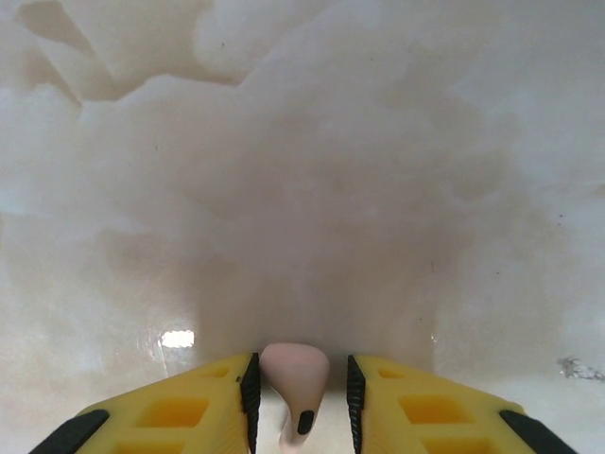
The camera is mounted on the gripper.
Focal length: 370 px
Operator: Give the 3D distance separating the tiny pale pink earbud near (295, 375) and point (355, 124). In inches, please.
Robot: 2 inches
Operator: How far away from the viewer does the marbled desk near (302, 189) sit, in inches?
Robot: 3 inches
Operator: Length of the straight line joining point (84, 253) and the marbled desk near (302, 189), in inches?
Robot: 2 inches
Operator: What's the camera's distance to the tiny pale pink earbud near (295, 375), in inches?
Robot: 3 inches
